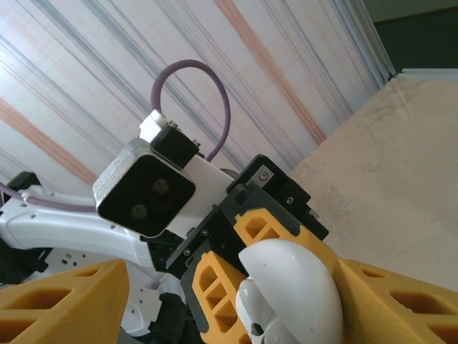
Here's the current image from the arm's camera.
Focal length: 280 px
hand lateral shift for the lid:
Right 0.019 meters
the lid z-depth:
0.085 meters
